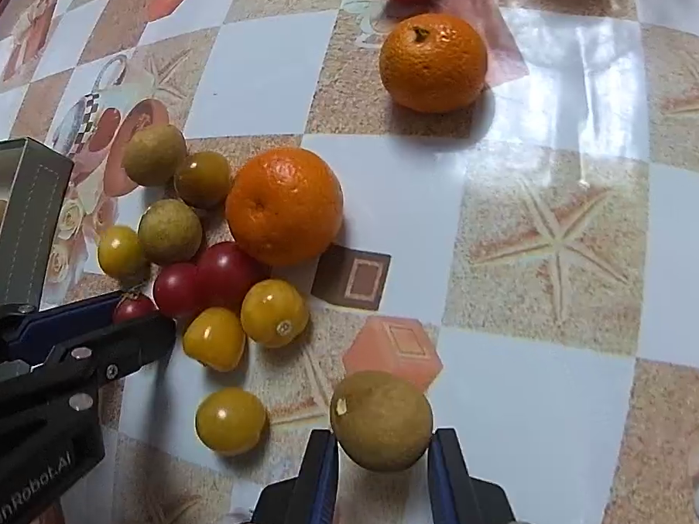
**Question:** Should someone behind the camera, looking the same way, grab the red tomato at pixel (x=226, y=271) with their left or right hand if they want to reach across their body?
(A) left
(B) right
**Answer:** B

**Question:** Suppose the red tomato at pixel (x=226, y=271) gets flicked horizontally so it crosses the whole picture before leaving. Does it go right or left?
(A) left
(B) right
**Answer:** B

